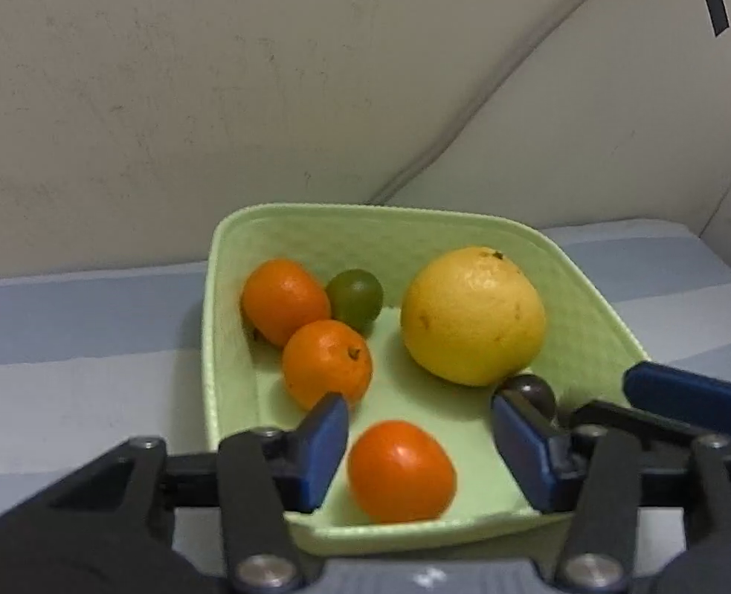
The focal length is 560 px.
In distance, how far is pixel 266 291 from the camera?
0.787 ft

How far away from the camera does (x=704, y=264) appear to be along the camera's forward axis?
0.43 meters

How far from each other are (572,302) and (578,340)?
0.02 m

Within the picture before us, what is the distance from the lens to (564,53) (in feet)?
1.02

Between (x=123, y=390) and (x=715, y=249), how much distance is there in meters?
0.60

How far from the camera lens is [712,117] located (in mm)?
407

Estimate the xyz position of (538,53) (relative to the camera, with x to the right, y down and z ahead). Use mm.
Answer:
(103, -149, 304)

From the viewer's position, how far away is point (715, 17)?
0.33m

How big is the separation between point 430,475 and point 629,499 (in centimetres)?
10.8

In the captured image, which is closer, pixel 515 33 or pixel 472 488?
pixel 472 488

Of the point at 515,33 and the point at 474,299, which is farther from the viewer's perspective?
the point at 515,33

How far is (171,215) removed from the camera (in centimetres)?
29.0

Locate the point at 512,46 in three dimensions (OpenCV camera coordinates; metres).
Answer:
(0.084, -0.148, 0.295)

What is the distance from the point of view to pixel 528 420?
124 mm

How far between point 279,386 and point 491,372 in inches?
3.72

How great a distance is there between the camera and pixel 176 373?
24.2 centimetres

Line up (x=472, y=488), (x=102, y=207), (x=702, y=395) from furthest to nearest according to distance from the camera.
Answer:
(x=102, y=207), (x=472, y=488), (x=702, y=395)
